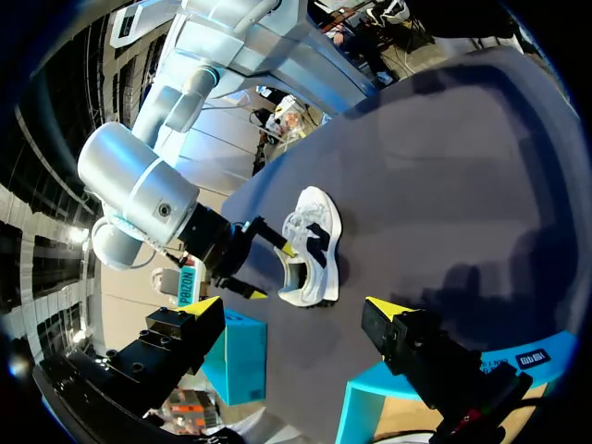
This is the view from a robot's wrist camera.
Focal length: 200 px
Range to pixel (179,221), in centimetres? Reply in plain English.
In this image, the depth of pixel (179,221) is roughly 21.4 centimetres.
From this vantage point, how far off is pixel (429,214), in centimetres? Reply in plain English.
Pixel (429,214) lies at roughly 28.9 centimetres from the camera.
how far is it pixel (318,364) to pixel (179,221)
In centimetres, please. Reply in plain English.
As the crow flies, pixel (318,364) to pixel (179,221) is 42.7 centimetres.
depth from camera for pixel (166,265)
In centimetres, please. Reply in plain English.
The distance between the lens and pixel (166,265) is 197.1 centimetres.
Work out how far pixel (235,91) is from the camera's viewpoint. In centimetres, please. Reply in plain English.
Pixel (235,91) lies at roughly 65.8 centimetres from the camera.
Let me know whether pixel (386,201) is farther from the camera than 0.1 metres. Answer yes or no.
Yes.
